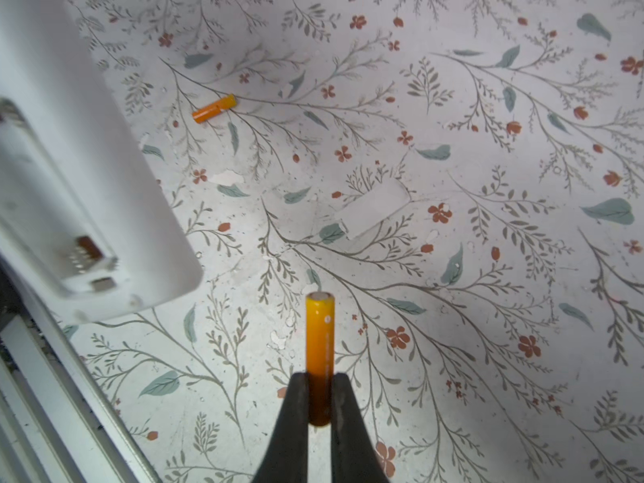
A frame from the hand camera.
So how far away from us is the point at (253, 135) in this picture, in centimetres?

I'd say 25.1 cm.

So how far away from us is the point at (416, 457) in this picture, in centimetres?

I'd say 18.4 cm.

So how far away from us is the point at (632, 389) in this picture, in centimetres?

I'd say 17.8 cm.

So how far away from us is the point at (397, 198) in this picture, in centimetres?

I'd say 21.7 cm.

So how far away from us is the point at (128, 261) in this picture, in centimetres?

I'd say 8.3 cm.

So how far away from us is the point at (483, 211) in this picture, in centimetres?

I'd say 21.3 cm.

